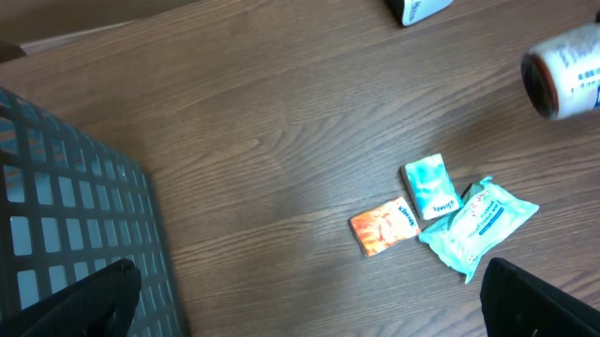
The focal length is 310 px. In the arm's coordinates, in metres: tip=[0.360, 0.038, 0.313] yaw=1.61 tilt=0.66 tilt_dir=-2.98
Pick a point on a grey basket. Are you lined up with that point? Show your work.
Grey basket: pixel (80, 216)
Spot straight below the gripper: (320, 240)
Error right in the picture: about -0.198 m
Error up in the picture: about 0.022 m
Picture right, in the arm's axes = (cos(yaw), sin(yaw)) = (cos(1.61), sin(1.61)) = (-0.039, 0.999)
Picture up, in the arm's axes = (-sin(yaw), cos(yaw)) = (-0.999, -0.039)
Move = error right * picture right + error up * picture up = -0.198 * (-0.039, 0.999) + 0.022 * (-0.999, -0.039) = (-0.014, -0.199) m
Goal = tip + move = (0.360, 0.038) + (-0.014, -0.199) = (0.346, -0.161) m
Distance to move = sqrt((-0.014)^2 + (-0.199)^2) = 0.199 m
Lined up (within 0.02 m)? 0.199 >= 0.02, so no
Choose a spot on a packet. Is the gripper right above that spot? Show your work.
Packet: pixel (472, 229)
Spot straight below the gripper: (320, 240)
Error right in the picture: about 0.184 m
Error up in the picture: about 0.017 m
Picture right, in the arm's axes = (cos(yaw), sin(yaw)) = (cos(1.61), sin(1.61)) = (-0.039, 0.999)
Picture up, in the arm's axes = (-sin(yaw), cos(yaw)) = (-0.999, -0.039)
Move = error right * picture right + error up * picture up = 0.184 * (-0.039, 0.999) + 0.017 * (-0.999, -0.039) = (-0.024, 0.183) m
Goal = tip + move = (0.360, 0.038) + (-0.024, 0.183) = (0.336, 0.221) m
Distance to move = sqrt((-0.024)^2 + 0.183^2) = 0.185 m
Lined up (within 0.02 m)? 0.185 >= 0.02, so no
